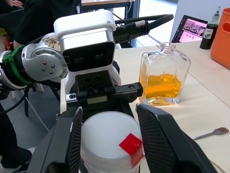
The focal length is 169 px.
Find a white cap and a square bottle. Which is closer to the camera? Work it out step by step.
White cap: pixel (106, 134), depth ≈ 9.7 cm
Square bottle: pixel (164, 77), depth ≈ 36.2 cm
Compare the depths: 9.7 < 36.2
Closer to the camera: white cap
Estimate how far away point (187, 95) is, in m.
0.429
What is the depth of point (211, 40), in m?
0.624
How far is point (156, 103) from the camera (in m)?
0.401
